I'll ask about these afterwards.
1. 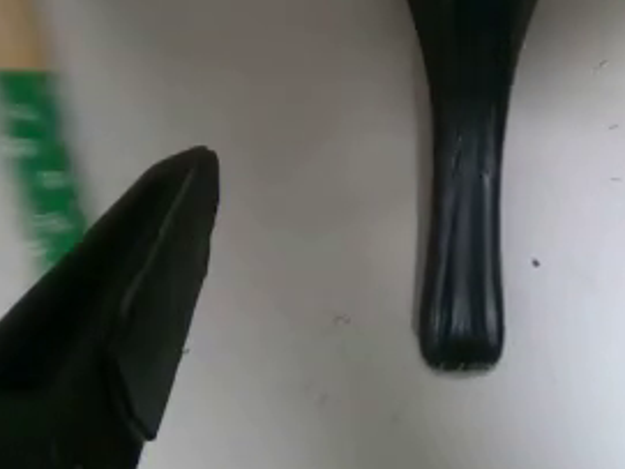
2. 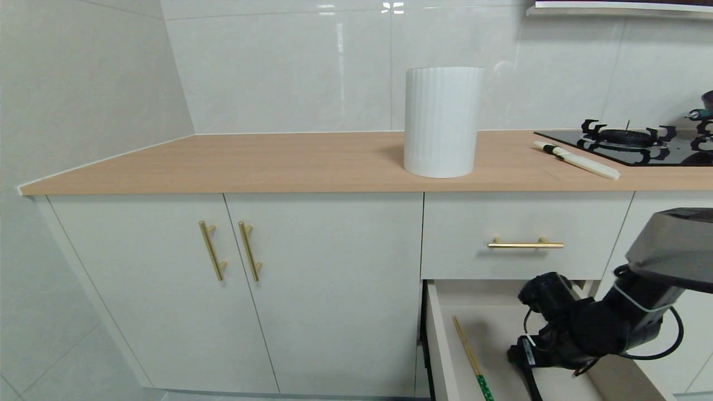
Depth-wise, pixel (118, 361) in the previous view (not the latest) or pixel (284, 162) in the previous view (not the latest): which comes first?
Pixel (118, 361) in the previous view (not the latest).
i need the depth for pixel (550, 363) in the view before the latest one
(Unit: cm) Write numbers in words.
Twenty-one centimetres.
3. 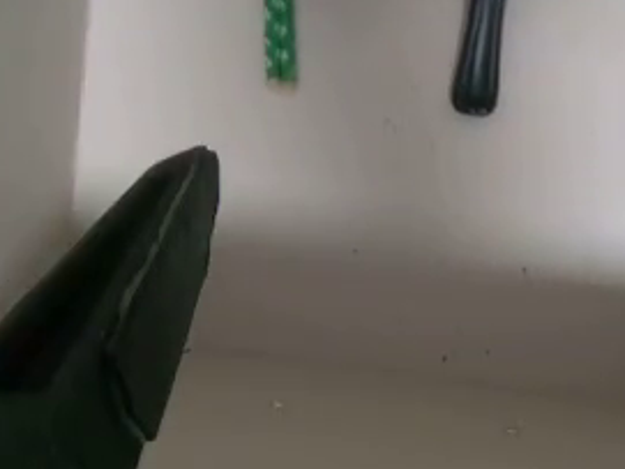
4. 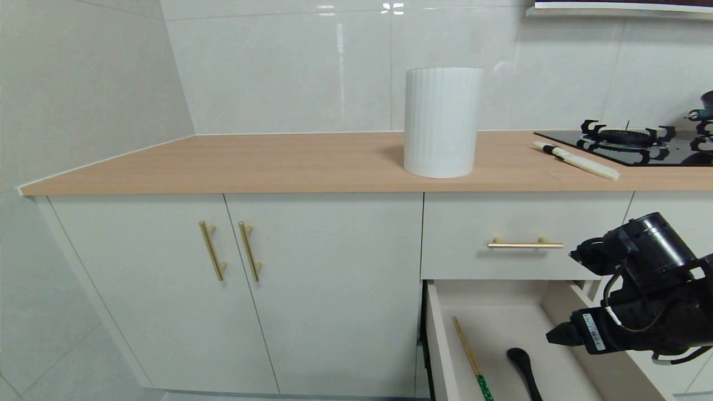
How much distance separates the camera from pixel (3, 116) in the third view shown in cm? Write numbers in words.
Thirty-two centimetres.
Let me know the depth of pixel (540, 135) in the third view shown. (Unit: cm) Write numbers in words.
Thirty-one centimetres.
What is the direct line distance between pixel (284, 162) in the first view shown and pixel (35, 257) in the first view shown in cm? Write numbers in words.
Eight centimetres.
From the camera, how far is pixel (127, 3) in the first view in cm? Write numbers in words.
Twenty centimetres.
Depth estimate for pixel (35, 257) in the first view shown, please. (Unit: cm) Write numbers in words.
Twenty-three centimetres.
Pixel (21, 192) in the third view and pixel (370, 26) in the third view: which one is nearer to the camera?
Pixel (370, 26) in the third view.
